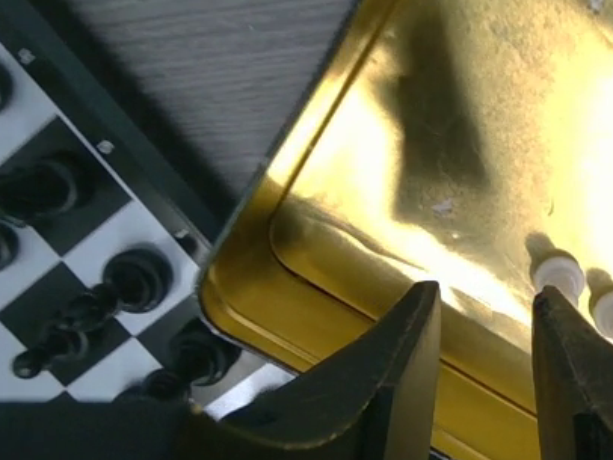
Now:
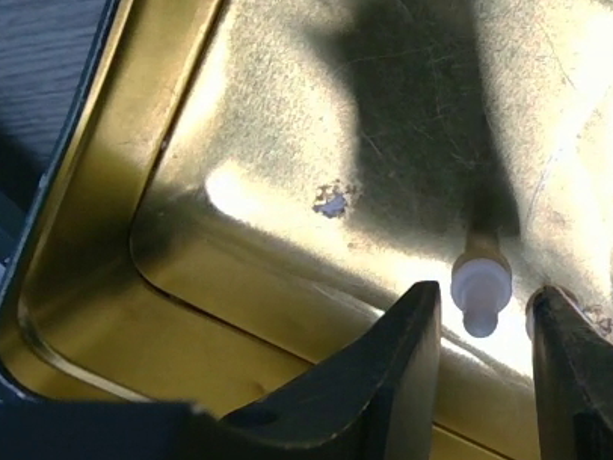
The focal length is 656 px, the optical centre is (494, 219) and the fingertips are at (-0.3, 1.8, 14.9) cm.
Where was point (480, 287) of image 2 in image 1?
[560, 278]
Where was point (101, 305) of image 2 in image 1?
[253, 277]
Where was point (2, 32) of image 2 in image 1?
[191, 53]
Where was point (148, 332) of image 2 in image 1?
[285, 299]
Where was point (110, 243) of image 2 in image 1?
[258, 232]
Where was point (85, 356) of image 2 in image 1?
[248, 312]
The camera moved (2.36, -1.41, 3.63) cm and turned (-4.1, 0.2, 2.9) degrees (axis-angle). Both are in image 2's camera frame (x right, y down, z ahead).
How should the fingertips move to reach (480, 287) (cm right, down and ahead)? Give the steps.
Same point in image 1: (560, 278)
Lens distortion: small
Without the rotation = (560, 278) rotated by (4.1, -0.2, -2.9) degrees = (559, 228)
Parallax in x = 559 - 480 = 79 px
Pixels from centre = 559 - 494 = 65 px
Depth = (focal length · move right - pixels from centre · move ahead) / parallax = (656 · 2.36 - 65 · 3.63) / 79 = (1548.16 - 235.95) / 79 = 1312.21 / 79 = 16.6 cm
Right of the camera = (x - centre x) · depth / focal length = (480 - 494) · 16.6 / 656 = -0.4 cm
Down from the camera = (y - centre y) · depth / focal length = (287 - 219) · 16.6 / 656 = 1.7 cm
From the fingertips = (right, down, depth) - fingertips = (-0.4, 1.7, 16.6) - (-0.3, 1.8, 14.9) = (-0.1, -0.1, 1.7) cm
Would the fingertips close on that exact spot? maybe
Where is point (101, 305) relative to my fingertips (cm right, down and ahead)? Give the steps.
Same point in image 1: (253, 277)
Lens distortion: small
Without the rotation = (253, 277) rotated by (4.1, -0.2, -2.9) degrees = (254, 242)
Parallax in x = 254 - 101 = 153 px
Pixels from centre = 254 - 494 = -240 px
Depth = (focal length · move right - pixels from centre · move ahead) / parallax = (656 · 2.36 - (-240) · 3.63) / 153 = (1548.16 - (-871.2)) / 153 = 2419.36 / 153 = 15.8 cm
Right of the camera = (x - centre x) · depth / focal length = (101 - 494) · 15.8 / 656 = -9.5 cm
Down from the camera = (y - centre y) · depth / focal length = (305 - 219) · 15.8 / 656 = 2.1 cm
From the fingertips = (right, down, depth) - fingertips = (-9.5, 2.1, 15.8) - (-0.3, 1.8, 14.9) = (-9.2, 0.3, 0.9) cm
Would the fingertips close on that exact spot? no
